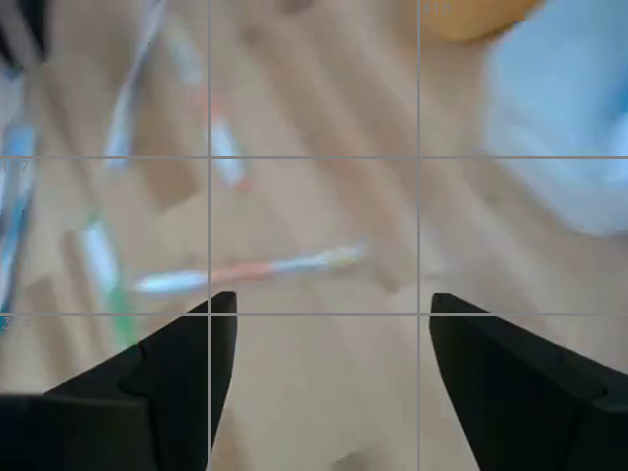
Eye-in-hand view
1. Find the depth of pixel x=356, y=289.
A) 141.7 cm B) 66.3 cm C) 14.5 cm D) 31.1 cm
D)
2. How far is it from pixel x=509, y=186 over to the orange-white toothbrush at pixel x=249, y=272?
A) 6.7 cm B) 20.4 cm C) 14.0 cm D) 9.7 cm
B)
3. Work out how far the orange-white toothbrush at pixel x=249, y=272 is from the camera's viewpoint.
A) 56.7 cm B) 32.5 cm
B)
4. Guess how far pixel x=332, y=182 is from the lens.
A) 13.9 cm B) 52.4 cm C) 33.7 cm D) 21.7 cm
C)
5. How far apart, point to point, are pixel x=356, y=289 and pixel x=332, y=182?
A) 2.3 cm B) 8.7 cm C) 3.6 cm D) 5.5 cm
B)
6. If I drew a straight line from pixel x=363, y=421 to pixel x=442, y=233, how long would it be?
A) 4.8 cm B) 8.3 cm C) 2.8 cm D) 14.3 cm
D)
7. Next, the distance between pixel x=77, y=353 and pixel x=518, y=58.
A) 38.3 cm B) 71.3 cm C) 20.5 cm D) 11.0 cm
A)
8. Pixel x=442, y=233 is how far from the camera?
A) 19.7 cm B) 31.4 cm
B)
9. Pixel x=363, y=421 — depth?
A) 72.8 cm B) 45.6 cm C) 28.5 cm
C)
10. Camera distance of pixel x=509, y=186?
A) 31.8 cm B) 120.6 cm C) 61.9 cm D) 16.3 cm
A)
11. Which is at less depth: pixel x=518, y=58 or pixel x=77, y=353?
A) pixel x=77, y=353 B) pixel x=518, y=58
B)
